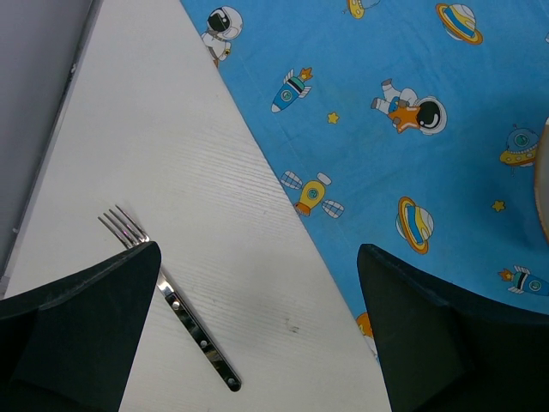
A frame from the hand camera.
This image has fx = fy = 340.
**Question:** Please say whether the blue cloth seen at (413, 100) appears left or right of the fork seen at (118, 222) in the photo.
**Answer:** right

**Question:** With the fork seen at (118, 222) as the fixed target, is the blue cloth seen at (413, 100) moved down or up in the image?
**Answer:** down

